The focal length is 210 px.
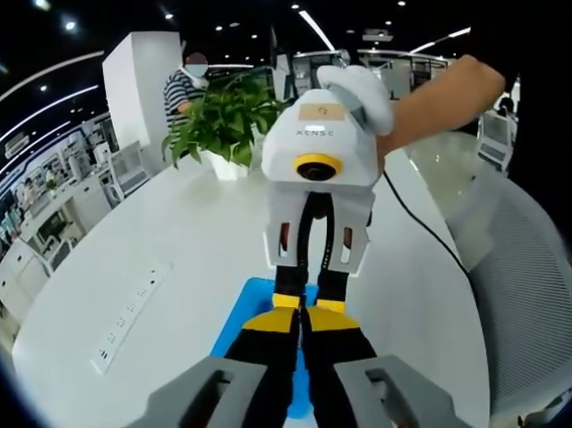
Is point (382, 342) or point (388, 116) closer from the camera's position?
point (388, 116)

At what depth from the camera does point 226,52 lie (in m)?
4.073

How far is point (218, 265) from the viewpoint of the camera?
38.8 centimetres

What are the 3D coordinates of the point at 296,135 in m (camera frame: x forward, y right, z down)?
(0.105, 0.005, -0.041)

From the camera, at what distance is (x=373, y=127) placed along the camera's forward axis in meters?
0.115

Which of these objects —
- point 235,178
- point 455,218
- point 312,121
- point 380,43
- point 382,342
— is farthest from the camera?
point 380,43

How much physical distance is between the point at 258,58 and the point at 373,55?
120.79 inches

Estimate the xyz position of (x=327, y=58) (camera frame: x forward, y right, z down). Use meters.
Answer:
(4.757, 1.094, -4.373)

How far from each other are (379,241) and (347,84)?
0.329 metres

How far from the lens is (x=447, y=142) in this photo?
10.295 feet

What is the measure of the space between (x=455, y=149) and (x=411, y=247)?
12.871ft

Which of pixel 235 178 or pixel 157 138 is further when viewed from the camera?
pixel 157 138

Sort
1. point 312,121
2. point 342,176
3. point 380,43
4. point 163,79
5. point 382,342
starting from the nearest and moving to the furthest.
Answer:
point 312,121 → point 342,176 → point 382,342 → point 163,79 → point 380,43

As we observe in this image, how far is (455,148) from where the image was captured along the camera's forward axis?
286.0 centimetres

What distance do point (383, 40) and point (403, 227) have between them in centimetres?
610.5

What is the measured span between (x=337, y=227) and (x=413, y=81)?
6.415 m

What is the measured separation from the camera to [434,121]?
0.609 feet

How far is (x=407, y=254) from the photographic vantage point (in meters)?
0.332

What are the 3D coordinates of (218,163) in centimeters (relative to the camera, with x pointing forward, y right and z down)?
(68.1, -22.9, -16.9)

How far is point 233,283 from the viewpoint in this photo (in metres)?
0.346

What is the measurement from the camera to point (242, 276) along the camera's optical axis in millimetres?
358

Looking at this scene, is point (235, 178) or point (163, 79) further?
point (163, 79)

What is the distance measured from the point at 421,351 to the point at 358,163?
10.10 inches
